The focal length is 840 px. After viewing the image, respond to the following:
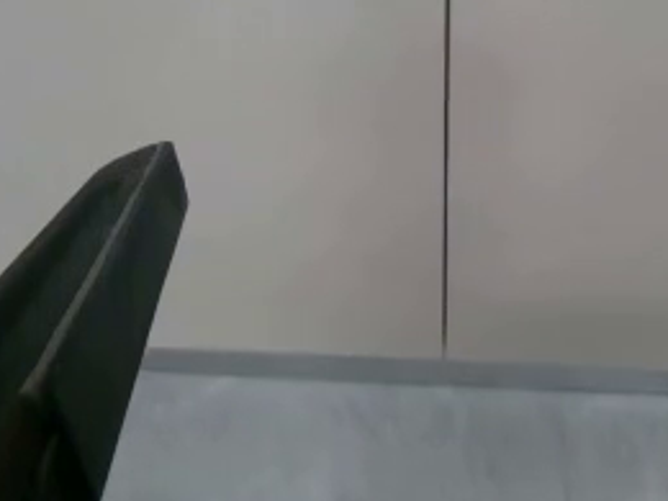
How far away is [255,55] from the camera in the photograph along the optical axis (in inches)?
21.33

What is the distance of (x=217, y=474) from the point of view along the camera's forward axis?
0.813 metres

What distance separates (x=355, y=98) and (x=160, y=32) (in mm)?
131

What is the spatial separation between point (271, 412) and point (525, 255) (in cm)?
33.6

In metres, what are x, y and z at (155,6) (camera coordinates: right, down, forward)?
(-0.110, -0.152, 0.526)

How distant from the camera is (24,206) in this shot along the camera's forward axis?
0.674m

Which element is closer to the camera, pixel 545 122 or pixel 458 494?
pixel 545 122

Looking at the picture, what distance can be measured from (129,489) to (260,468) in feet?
0.397

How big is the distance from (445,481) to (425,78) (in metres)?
0.412

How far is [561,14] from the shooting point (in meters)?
0.486

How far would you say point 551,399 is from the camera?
0.826 m

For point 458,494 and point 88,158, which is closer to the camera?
point 88,158

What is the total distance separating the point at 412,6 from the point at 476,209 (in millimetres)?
174

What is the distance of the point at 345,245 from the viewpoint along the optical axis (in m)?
0.658

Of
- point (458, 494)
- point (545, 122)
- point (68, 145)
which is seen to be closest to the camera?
point (545, 122)

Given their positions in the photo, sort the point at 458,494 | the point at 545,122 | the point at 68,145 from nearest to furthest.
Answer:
the point at 545,122, the point at 68,145, the point at 458,494

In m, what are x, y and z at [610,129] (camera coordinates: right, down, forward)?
(0.187, -0.081, 0.543)

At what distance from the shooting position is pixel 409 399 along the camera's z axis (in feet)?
2.774

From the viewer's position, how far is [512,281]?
2.174 feet

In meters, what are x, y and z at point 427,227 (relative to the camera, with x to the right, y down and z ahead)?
(0.073, -0.018, 0.633)

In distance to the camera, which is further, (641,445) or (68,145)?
(641,445)

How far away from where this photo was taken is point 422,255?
65.4 cm

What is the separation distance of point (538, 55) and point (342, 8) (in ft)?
0.412
